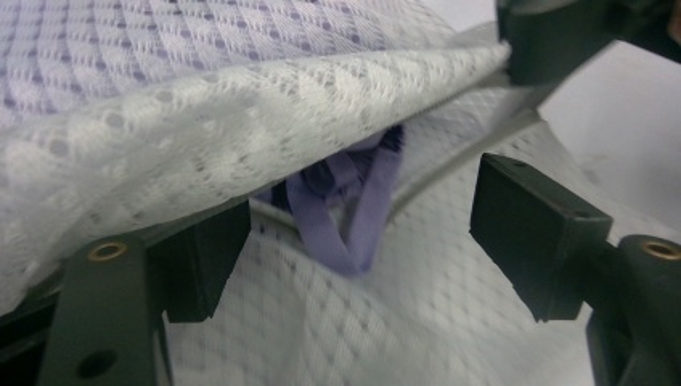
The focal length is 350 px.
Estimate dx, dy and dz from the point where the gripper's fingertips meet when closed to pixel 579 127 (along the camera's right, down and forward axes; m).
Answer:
(0.153, -0.039, 0.121)

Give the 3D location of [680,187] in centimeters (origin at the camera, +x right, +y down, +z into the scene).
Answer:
(20.2, -0.4, 20.7)

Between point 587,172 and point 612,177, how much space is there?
17 millimetres

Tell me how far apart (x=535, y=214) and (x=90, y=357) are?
8.8cm

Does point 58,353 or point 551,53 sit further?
point 551,53

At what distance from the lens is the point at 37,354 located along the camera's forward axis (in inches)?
2.38

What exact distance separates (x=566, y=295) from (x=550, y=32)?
5.6cm

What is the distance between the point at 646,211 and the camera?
7.46 inches

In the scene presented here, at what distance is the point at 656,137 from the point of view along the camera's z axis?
238 mm

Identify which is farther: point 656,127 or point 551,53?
point 656,127

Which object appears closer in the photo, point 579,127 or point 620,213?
point 620,213

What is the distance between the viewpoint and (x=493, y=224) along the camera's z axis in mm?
97

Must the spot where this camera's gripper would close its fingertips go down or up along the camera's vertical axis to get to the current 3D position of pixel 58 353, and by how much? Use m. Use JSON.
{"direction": "down", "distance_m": 0.026}

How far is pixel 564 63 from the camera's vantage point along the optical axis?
0.075 metres

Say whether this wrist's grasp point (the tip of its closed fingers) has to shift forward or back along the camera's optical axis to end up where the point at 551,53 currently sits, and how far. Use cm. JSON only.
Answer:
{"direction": "back", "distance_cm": 3.4}

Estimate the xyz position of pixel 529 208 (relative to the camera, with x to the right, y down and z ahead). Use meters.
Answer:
(0.045, 0.004, 0.083)

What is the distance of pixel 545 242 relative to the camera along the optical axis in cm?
7.8

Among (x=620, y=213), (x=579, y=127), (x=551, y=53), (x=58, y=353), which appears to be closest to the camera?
(x=58, y=353)

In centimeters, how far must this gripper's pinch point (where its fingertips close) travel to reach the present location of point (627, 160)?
20.4

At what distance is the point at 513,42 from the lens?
75mm

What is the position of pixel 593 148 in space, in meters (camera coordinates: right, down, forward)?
(0.158, -0.028, 0.216)

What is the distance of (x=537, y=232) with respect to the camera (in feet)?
0.264

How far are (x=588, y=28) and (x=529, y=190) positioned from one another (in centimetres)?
3.6

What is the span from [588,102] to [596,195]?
4.10 inches

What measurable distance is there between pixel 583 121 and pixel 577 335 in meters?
0.161

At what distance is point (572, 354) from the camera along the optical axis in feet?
0.439

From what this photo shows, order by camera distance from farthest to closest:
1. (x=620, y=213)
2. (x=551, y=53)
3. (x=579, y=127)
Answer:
(x=579, y=127), (x=620, y=213), (x=551, y=53)
